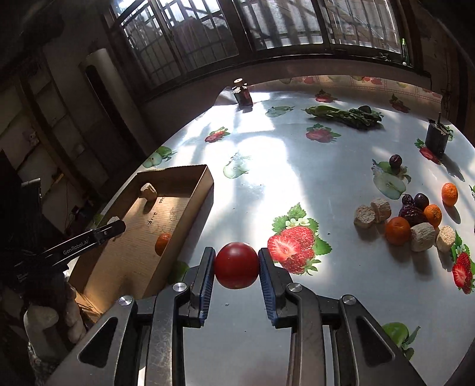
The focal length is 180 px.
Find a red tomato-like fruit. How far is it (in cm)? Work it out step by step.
Location: (236, 265)
Edge pixels: (237, 241), (237, 289)
Span in the image = 289 - 241 = 48 px
Actual span ~ 3.0 cm
Distance from the camera = focal length * actual span / span in the image = 180 * 3.0 / 48 = 11.2 cm
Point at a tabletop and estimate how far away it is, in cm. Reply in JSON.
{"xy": [297, 166], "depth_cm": 27.9}
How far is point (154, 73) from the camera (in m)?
1.51
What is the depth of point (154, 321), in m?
0.05
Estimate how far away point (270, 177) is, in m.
0.28
